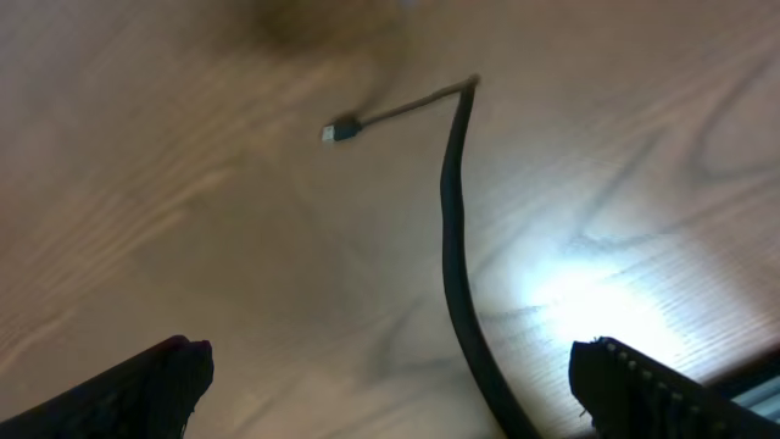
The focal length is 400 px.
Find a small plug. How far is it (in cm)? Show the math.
Position in the image: (343, 129)
Endpoints: (322, 139), (359, 120)
Size in pixels = √((359 − 322)² + (139 − 120)²) = 42 px
True size ≈ 3.4 cm
Depth = focal length × true size ÷ size in pixels = 400 × 3.4 ÷ 42 = 32.4 cm
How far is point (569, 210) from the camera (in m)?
0.31
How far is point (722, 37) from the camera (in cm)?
27.2
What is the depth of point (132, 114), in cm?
33.4
